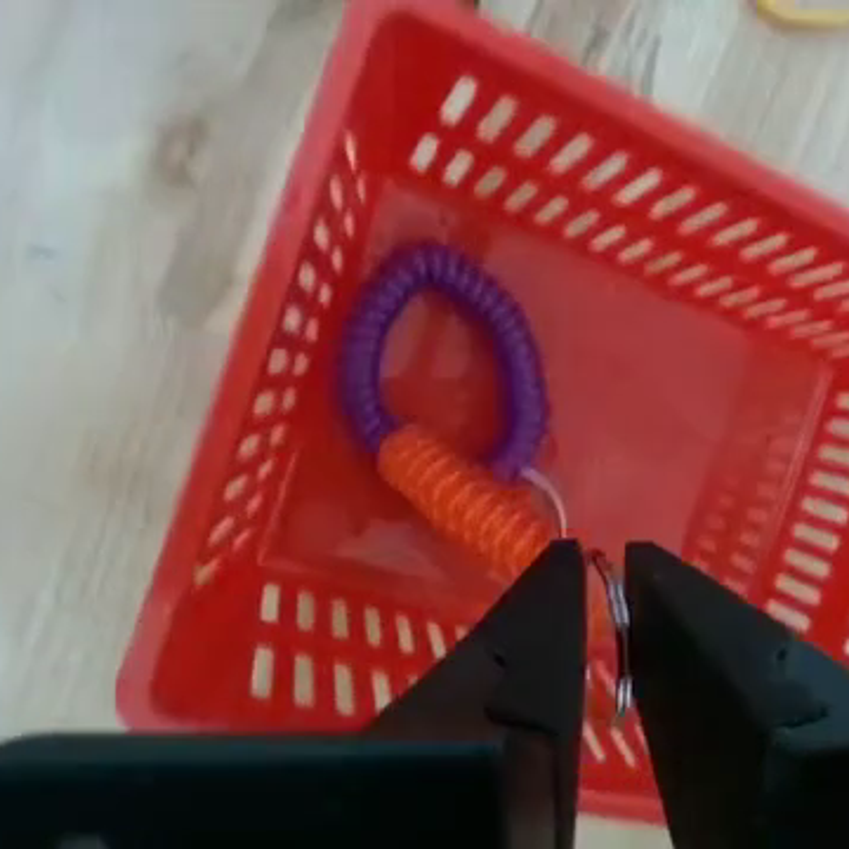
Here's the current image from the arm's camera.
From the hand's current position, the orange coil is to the left.
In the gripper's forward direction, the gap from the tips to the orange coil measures 3.5 centimeters.
